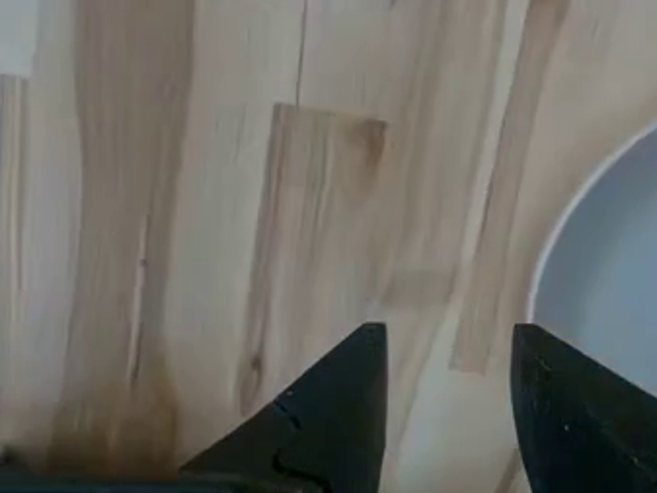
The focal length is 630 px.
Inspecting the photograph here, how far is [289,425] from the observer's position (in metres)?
0.069

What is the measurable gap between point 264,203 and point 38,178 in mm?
86

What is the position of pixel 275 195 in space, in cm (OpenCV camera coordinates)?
(-2.0, -2.0, 25.2)

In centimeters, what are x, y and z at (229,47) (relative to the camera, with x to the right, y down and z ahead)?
(-3.6, -7.4, 23.9)

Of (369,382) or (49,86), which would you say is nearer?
(369,382)

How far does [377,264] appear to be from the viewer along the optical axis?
0.257 meters

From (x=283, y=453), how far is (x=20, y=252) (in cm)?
23.0

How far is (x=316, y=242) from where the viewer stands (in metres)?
0.256

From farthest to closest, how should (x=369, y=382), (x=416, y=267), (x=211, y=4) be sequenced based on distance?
(x=416, y=267) > (x=211, y=4) > (x=369, y=382)

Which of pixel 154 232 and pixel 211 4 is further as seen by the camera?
pixel 154 232

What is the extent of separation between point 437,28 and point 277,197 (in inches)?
3.52

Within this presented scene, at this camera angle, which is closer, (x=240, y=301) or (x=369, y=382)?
(x=369, y=382)

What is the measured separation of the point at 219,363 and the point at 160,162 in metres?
0.085

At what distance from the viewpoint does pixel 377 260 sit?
257 mm

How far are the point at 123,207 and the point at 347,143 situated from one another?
9.1cm

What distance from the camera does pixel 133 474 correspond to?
284mm

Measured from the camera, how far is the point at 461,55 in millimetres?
236

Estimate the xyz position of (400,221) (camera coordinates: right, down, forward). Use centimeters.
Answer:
(2.9, -1.0, 25.3)

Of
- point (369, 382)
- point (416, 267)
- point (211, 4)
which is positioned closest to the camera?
point (369, 382)

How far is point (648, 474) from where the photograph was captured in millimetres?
58

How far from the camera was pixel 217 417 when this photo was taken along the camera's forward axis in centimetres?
27.6

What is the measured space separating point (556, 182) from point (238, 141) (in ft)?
0.416

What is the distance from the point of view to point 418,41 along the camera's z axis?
236 millimetres
